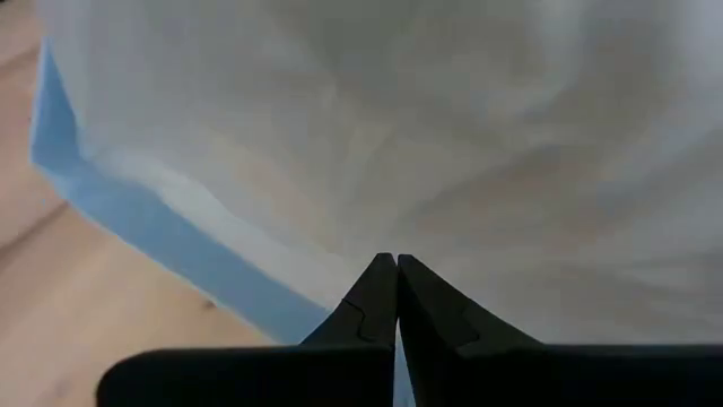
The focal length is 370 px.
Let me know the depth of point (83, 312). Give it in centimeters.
roughly 26.8 cm
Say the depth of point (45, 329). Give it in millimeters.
roughly 259 mm
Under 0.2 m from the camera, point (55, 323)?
no
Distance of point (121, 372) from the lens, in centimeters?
roughly 3.4 cm
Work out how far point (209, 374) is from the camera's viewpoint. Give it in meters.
roughly 0.035 m
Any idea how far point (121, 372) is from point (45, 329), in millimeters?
roughly 312 mm
